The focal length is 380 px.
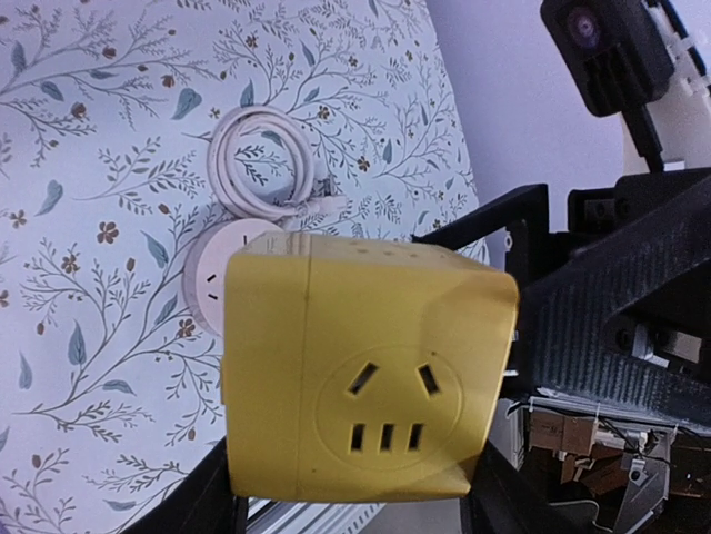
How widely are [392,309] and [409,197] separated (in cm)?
42.7

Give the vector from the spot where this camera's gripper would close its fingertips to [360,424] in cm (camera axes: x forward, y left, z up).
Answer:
(-2.0, -0.1, 1.9)

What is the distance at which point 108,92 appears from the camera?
224 mm

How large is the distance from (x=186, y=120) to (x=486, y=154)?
0.517 m

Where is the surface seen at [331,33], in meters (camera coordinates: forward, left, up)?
(0.381, 0.024, 0.260)

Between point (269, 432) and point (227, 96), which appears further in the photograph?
point (227, 96)

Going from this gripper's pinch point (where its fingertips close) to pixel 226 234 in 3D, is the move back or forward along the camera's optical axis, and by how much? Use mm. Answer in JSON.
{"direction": "forward", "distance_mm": 180}

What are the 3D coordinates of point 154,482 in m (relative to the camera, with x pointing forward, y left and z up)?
(0.247, 0.163, -0.182)

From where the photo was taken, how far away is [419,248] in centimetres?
9.5

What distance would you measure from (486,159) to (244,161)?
46.8 centimetres

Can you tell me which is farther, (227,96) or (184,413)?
(227,96)

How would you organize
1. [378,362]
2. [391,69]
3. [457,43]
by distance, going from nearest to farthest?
[378,362], [391,69], [457,43]

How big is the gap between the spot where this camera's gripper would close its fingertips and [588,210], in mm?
137

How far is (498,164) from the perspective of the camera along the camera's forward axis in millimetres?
619

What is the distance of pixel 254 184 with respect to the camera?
32.1 centimetres

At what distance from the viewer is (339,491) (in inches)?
2.94

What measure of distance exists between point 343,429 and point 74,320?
0.785ft

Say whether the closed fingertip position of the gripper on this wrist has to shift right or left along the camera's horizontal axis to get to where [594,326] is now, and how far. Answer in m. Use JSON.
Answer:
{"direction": "right", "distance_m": 0.038}

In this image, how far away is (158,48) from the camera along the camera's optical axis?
0.814 ft

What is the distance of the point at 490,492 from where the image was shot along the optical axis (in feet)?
0.229

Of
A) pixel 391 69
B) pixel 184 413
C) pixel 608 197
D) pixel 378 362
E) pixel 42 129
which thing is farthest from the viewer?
pixel 391 69

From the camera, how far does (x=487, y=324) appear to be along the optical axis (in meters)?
0.071

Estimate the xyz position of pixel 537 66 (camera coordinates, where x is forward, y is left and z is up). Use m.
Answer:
(0.503, -0.296, 0.312)

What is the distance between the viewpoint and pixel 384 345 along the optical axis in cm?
7.0

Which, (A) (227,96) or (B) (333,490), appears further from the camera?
(A) (227,96)

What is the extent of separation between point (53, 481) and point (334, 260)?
29.8 cm

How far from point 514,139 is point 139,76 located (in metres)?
0.562
